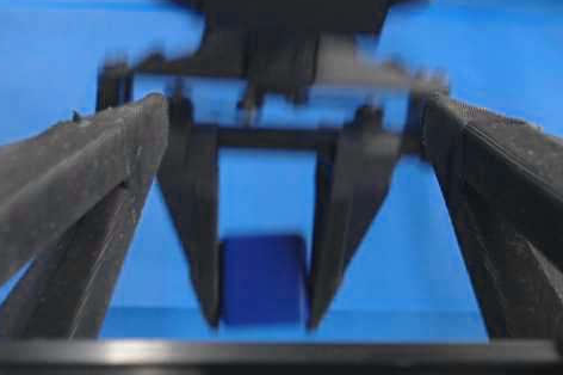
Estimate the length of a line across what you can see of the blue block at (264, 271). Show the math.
True size ~ 3.3 cm
Edges: (264, 234), (264, 326)
Size in pixels = 326 - 234 = 92 px
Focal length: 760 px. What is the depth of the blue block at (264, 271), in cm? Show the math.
Distance from the camera = focal length * true size / size in pixels = 760 * 3.3 / 92 = 27.3 cm
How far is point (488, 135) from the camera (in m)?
0.129
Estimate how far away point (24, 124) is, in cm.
53.7
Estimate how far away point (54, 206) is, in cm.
10.7
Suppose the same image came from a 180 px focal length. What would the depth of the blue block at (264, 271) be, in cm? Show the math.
Distance from the camera = focal length * true size / size in pixels = 180 * 3.3 / 92 = 6.5 cm
